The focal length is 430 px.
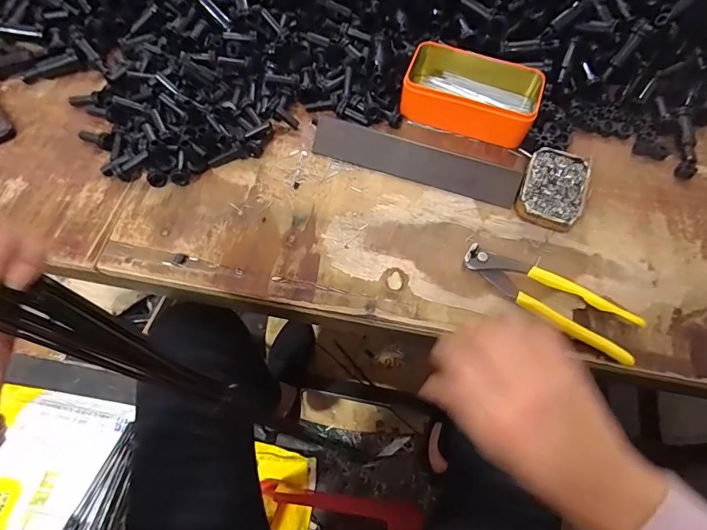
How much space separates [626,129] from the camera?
47.4 cm

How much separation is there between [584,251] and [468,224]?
117 mm

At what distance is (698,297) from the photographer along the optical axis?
1.306 feet

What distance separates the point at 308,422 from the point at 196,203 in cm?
73.1

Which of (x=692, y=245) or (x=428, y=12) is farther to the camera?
(x=428, y=12)

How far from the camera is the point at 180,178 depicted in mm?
433

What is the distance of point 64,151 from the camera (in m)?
0.45

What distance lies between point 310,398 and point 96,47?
813 millimetres

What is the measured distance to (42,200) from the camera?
42.8 cm

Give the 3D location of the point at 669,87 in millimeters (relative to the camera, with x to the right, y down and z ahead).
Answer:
(367, -207, 489)

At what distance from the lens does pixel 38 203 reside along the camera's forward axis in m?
0.43

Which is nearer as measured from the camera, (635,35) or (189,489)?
(189,489)

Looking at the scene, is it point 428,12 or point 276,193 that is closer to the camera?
point 276,193

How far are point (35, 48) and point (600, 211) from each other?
0.65 m

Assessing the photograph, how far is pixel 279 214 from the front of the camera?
0.43m

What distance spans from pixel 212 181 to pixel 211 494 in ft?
1.01

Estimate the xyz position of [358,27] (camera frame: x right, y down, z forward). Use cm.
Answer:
(0.6, -29.2, 52.6)

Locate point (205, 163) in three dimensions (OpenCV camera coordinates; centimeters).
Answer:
(-15.2, -10.4, 44.2)

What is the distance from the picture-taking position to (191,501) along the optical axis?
0.41 meters

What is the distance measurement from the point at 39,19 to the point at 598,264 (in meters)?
0.67

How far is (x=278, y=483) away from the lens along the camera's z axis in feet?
3.03
